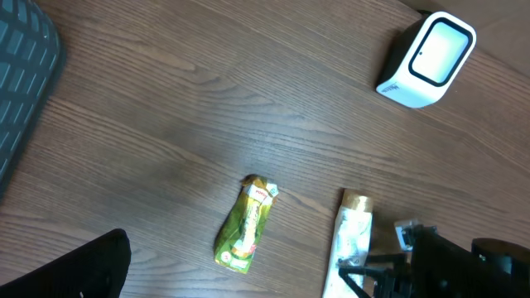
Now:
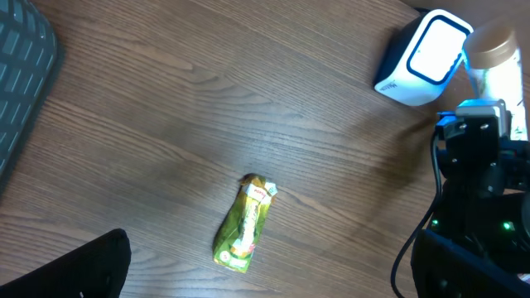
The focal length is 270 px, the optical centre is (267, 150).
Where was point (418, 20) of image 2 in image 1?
[420, 22]
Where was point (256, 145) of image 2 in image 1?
[257, 146]
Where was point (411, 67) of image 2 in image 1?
[414, 69]
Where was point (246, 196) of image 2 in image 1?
[247, 197]
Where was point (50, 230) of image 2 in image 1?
[52, 230]
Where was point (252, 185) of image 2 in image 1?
[253, 186]
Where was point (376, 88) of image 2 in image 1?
[378, 89]
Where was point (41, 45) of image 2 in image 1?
[45, 45]
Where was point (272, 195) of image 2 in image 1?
[273, 196]
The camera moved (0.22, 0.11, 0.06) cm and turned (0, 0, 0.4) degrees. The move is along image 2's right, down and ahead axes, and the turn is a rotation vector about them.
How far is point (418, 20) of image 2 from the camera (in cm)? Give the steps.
Match in image 1: (420, 22)
Lens distortion: small
With the camera's turn undone = (420, 22) rotated by (0, 0, -0.4) degrees = (419, 21)
Shift in x = 419 - 418 = 1 px, too small to triangulate
Depth: about 39.2 cm
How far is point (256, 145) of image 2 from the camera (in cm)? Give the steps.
Match in image 1: (257, 146)
Lens distortion: small
With the camera's turn undone = (257, 146) rotated by (0, 0, -0.4) degrees = (257, 146)
Shift in x = 257 - 256 = 1 px, too small to triangulate
Depth: about 42.3 cm
